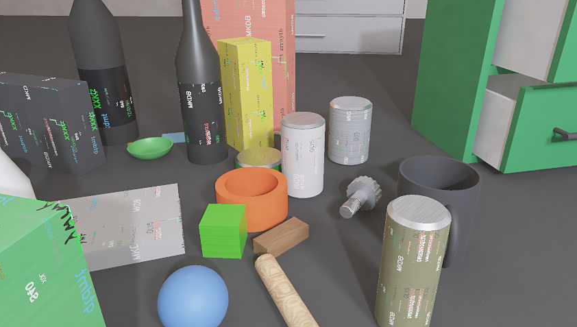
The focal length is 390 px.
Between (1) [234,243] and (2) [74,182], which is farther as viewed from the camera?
(2) [74,182]

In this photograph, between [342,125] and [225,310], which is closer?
[225,310]

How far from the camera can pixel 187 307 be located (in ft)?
1.133

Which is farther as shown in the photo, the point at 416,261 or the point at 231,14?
the point at 231,14

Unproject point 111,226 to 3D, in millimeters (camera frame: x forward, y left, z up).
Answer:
(500, 226, -80)

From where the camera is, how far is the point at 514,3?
1.912ft

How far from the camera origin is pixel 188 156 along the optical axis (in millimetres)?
730

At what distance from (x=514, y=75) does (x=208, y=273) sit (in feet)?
2.416

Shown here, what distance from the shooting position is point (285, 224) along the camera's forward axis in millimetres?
513

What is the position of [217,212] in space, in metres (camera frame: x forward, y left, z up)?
(0.490, 0.089, -0.061)

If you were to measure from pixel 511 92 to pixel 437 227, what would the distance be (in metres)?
0.631

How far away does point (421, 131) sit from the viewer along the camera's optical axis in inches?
32.89

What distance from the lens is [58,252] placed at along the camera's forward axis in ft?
0.675

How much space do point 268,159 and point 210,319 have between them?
1.106ft

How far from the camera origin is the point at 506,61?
61.0 centimetres

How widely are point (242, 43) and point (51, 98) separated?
32.0 centimetres

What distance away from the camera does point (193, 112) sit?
2.202 feet
